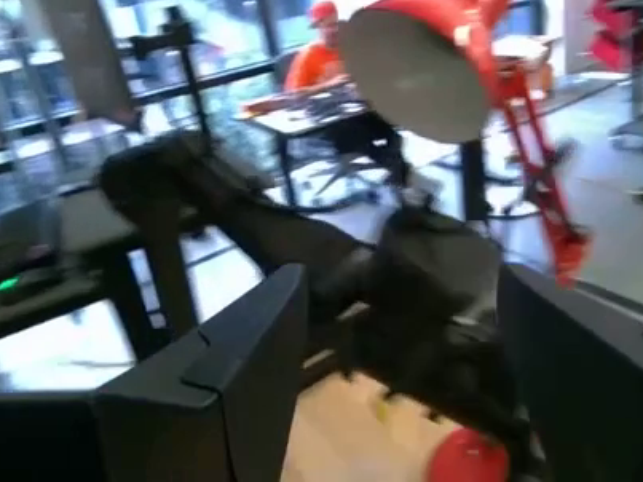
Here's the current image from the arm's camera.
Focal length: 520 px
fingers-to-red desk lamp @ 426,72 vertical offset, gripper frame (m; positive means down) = -0.01
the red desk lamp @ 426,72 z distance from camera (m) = 0.36
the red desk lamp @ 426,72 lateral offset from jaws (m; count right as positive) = +0.03
